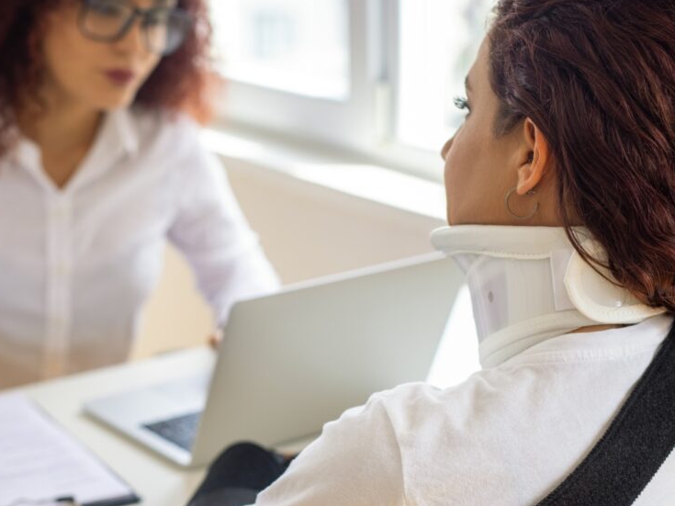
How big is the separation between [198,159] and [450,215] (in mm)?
1103

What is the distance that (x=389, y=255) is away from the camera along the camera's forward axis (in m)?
2.22

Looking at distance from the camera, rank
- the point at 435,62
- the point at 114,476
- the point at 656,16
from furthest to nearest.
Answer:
the point at 435,62 → the point at 114,476 → the point at 656,16

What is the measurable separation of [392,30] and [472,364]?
1.05 m

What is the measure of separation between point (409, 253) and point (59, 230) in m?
0.66

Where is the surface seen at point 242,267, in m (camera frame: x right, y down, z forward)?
(-0.17, 0.03, 2.06)

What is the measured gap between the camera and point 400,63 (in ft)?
7.90

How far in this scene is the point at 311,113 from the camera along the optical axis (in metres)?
2.65

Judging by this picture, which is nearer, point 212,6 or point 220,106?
point 212,6

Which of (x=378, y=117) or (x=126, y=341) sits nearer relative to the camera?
(x=126, y=341)

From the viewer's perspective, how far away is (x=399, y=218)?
2.15m

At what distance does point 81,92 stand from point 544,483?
124 centimetres

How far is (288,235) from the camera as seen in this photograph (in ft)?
8.40

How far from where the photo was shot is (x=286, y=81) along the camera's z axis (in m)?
2.85

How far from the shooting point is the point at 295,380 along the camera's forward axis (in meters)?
1.41

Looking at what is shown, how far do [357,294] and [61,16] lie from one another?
810 mm

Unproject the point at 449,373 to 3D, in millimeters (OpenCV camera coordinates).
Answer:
(153, 164, 1549)

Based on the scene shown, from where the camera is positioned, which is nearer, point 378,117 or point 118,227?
point 118,227

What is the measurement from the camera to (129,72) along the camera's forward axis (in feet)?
6.02

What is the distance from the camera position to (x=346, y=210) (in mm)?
2309

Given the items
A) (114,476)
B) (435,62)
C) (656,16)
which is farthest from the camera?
(435,62)

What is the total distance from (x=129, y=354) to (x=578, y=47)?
4.53 ft

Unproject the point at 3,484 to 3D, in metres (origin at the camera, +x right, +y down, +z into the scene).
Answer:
(-0.40, 0.28, 1.33)
